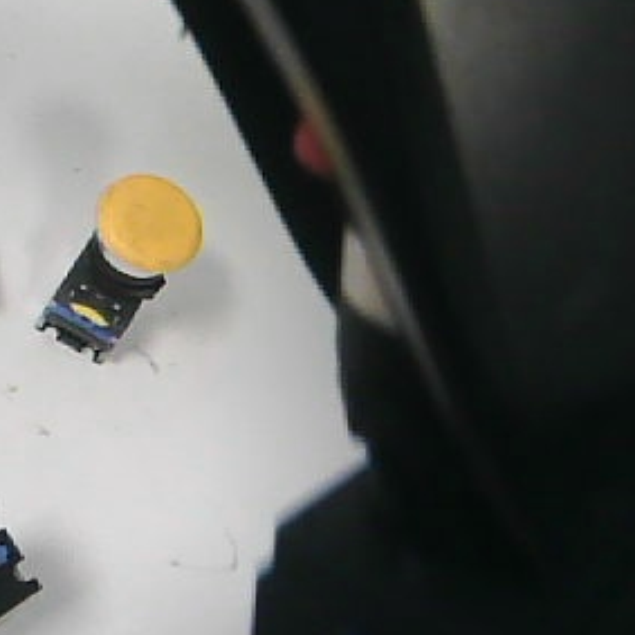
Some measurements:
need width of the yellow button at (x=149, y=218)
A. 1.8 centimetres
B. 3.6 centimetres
B
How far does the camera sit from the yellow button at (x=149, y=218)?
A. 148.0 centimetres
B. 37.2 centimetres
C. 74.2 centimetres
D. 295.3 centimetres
B
